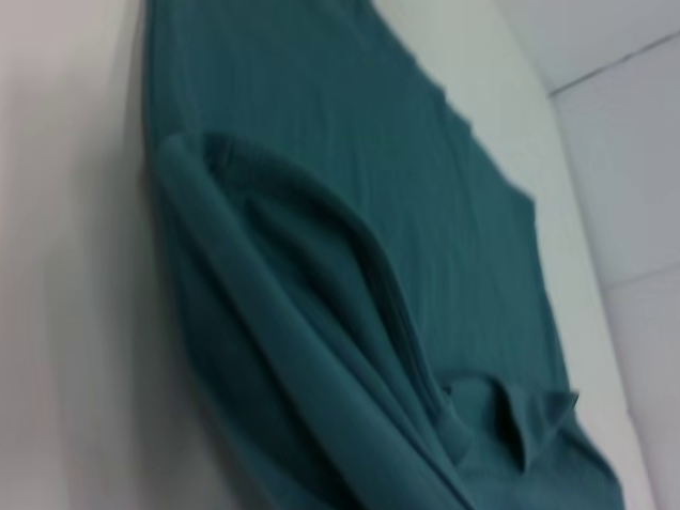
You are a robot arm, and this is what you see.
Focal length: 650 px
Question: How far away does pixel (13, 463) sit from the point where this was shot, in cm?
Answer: 17 cm

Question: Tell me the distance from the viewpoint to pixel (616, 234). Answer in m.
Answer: 1.01 m

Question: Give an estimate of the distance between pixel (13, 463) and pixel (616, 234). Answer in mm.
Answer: 980 mm

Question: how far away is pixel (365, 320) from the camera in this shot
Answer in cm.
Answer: 32 cm

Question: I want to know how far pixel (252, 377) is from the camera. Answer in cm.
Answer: 24 cm

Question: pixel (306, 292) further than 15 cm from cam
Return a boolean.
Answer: True

